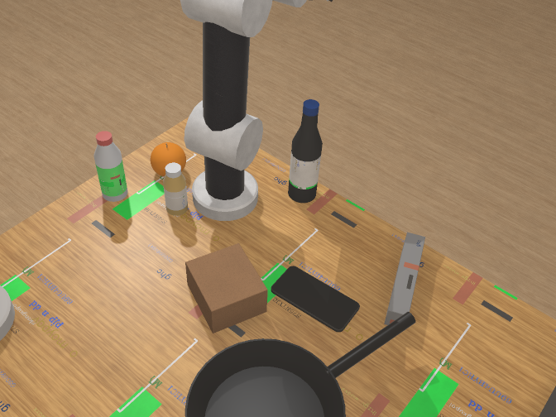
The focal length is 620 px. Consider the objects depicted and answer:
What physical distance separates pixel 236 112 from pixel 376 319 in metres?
0.444

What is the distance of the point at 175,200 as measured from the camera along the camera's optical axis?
122.3cm

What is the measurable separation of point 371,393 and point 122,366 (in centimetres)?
40.8

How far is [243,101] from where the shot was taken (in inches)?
43.33

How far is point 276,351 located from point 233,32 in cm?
51.9

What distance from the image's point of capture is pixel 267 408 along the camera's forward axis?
0.970 meters

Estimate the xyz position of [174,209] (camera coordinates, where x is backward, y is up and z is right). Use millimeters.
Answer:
(-1241, -2, -206)

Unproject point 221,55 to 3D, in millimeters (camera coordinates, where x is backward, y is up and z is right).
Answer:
(-1019, 251, -93)

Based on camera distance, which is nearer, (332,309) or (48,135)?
(332,309)

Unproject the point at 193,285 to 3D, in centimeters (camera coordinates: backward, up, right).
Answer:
(-108.7, -13.4, -14.9)

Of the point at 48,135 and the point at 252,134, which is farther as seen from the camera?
the point at 48,135

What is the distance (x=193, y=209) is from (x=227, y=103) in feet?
0.912

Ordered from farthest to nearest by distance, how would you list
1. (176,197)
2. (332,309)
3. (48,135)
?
(48,135), (176,197), (332,309)

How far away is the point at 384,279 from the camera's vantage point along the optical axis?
116.5cm

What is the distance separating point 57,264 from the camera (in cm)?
115.4

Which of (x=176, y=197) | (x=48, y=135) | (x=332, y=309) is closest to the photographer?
(x=332, y=309)

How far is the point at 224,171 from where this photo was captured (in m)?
1.187

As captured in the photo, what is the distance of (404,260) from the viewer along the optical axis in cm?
114.3

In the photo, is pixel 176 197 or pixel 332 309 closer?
pixel 332 309

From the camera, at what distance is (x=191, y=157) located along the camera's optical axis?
137.9 cm

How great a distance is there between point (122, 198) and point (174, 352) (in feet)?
1.260

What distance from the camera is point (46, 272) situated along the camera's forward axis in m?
1.139

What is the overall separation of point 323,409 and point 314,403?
17 mm
